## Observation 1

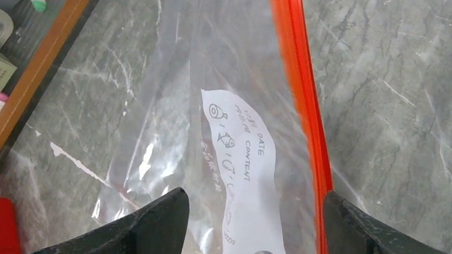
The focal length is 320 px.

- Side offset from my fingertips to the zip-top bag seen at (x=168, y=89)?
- 4 in left
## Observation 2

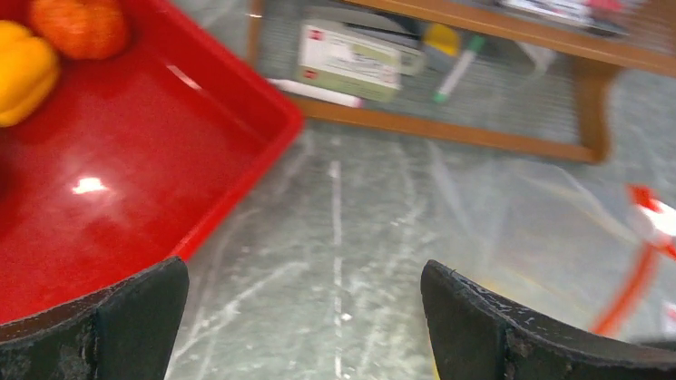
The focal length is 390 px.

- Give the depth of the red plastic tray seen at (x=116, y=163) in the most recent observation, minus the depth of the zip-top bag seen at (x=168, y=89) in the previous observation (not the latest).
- 3 in
